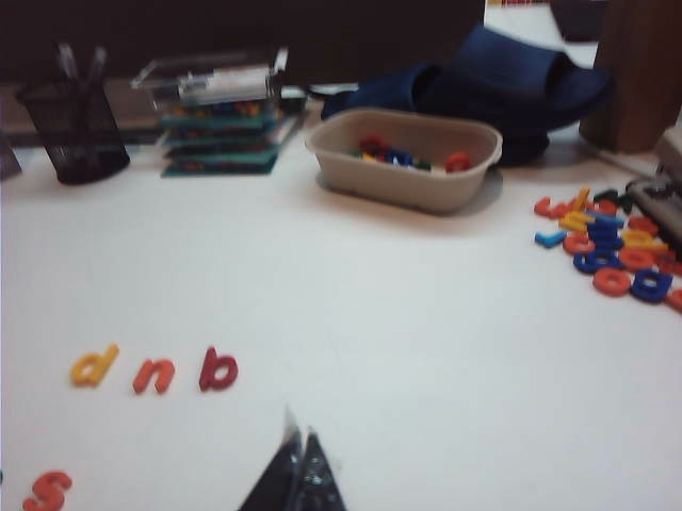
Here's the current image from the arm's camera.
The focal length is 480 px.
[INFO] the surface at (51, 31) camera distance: 27in.
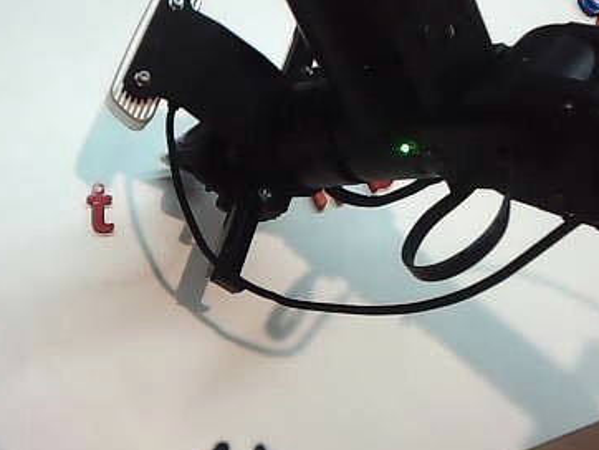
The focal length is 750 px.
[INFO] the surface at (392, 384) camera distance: 19in.
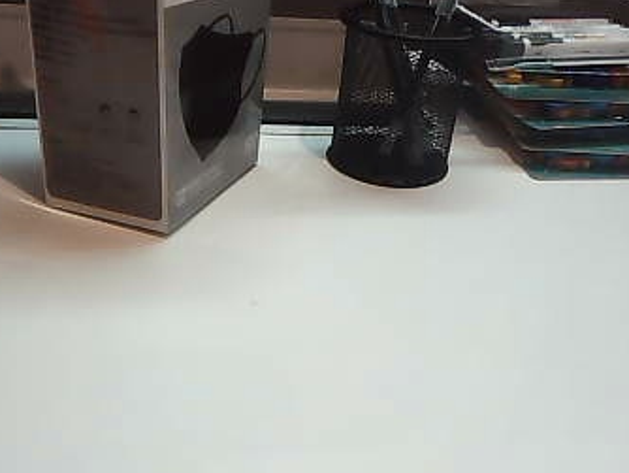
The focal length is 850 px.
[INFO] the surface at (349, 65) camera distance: 22in.
